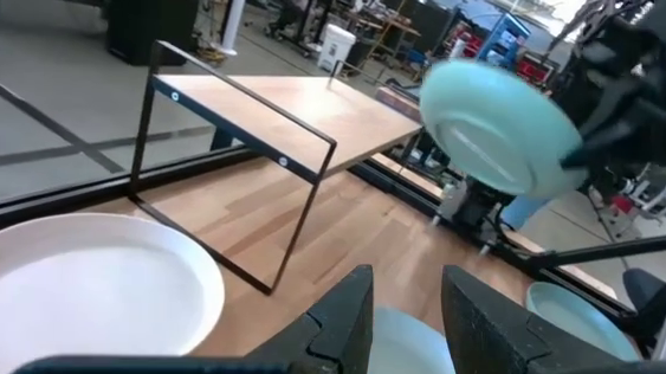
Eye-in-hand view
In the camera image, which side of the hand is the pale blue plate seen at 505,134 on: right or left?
right
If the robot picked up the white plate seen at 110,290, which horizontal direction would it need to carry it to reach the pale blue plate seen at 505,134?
right
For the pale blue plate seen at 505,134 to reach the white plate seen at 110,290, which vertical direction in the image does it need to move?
down
